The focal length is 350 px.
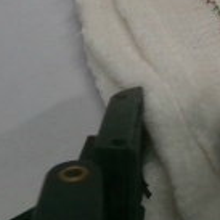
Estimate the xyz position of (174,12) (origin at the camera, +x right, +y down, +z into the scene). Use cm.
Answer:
(2.2, -3.4, 11.8)

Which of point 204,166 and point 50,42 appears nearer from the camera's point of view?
point 204,166

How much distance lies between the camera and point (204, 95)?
103 millimetres

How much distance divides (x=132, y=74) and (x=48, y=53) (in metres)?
0.03

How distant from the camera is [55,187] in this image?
65 mm

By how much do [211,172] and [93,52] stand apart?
0.05m

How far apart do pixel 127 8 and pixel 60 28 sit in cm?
2.6

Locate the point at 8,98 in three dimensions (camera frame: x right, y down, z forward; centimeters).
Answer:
(-3.1, -0.4, 11.4)

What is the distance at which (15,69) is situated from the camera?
0.389ft

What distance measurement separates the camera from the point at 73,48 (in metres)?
0.12

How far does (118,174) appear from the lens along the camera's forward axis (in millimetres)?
71

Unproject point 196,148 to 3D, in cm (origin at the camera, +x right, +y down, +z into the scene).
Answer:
(2.5, 1.1, 9.7)

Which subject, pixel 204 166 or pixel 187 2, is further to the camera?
pixel 187 2

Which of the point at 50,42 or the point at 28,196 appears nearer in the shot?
the point at 28,196

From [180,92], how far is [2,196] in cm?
6.0

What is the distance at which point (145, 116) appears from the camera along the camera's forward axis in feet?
0.32

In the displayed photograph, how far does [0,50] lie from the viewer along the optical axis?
0.12 metres

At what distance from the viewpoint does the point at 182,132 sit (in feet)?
0.32

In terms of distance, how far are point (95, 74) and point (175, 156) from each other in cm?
3.9

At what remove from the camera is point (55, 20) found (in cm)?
12.9

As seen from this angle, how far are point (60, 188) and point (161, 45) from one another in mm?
65
